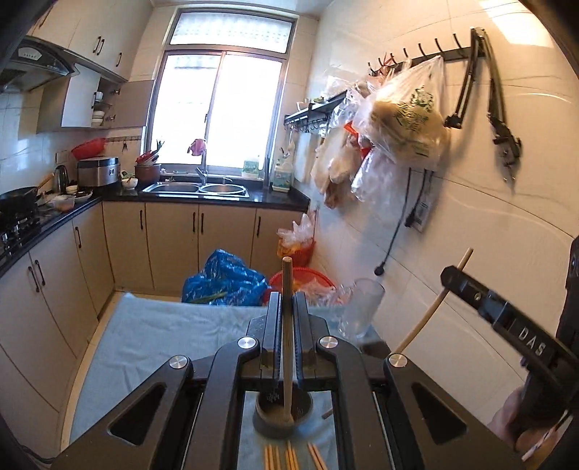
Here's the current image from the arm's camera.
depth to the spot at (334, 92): 82.1 cm
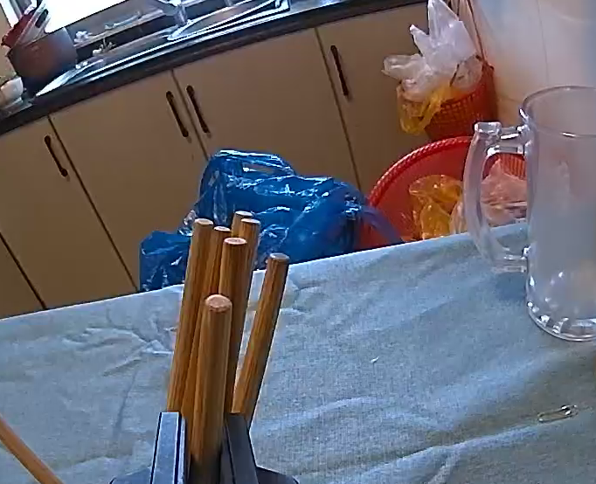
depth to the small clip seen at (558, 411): 29.2 cm
